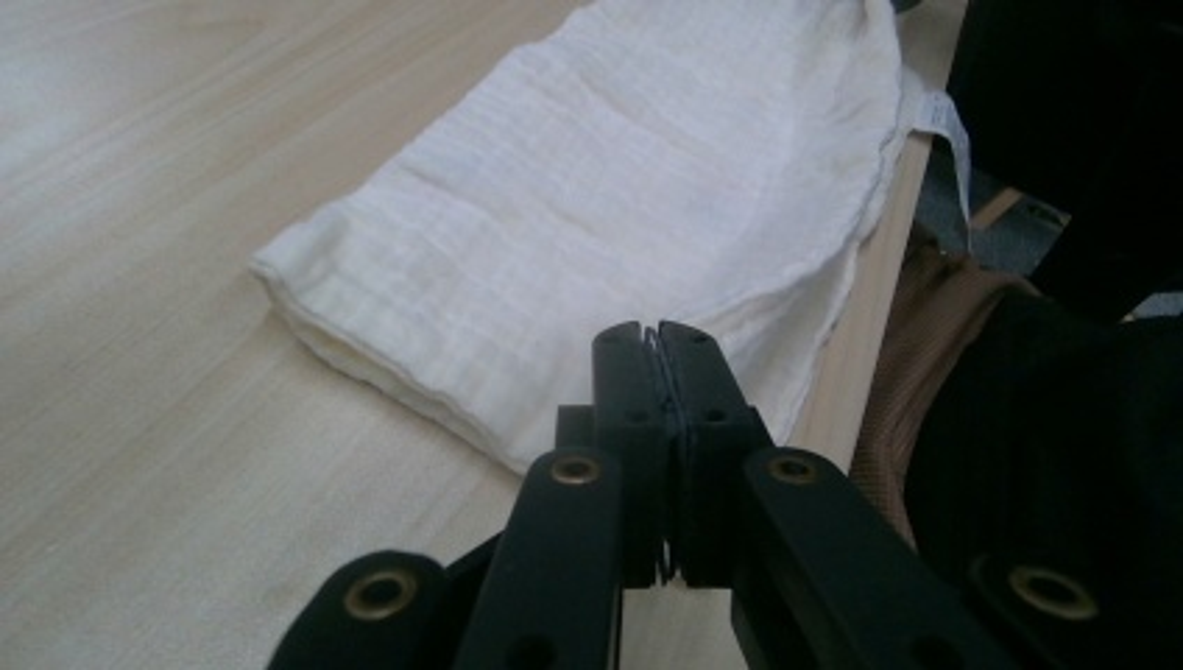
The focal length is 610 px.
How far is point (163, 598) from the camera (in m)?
0.115
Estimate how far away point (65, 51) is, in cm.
18.3
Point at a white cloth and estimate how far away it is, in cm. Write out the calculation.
Position in the image: (645, 180)
Opposite edges: (280, 235), (863, 235)
Size in the image = 863 − 280 = 583 px
True size ≈ 18.5 cm
Depth = focal length × true size ÷ size in the image = 610 × 18.5 ÷ 583 = 19.4 cm
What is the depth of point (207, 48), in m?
0.199
